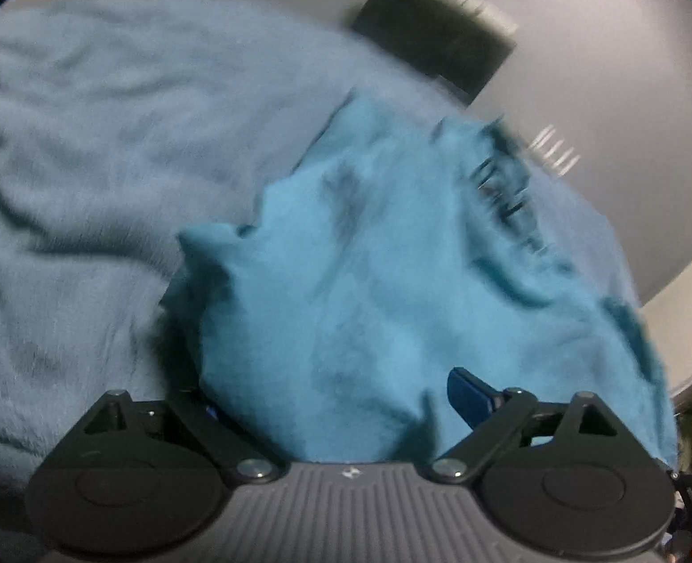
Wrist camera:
How much further from the lens than the black screen at pixel (436, 44) is the white router at pixel (556, 151) in cm? Return JSON.
Answer:
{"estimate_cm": 25.3}
How much further from the lens than the surface at (192, 159) is the surface at (282, 116) in cm? Return JSON.
Answer:
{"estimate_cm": 8.8}
How much further from the lens than the surface at (201, 214) is the surface at (431, 70) in cm? Return JSON.
Answer:
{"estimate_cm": 135.9}
How much further from the lens than the surface at (245, 58) is the surface at (623, 293) in cm? Return JSON.
Answer:
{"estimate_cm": 21.8}
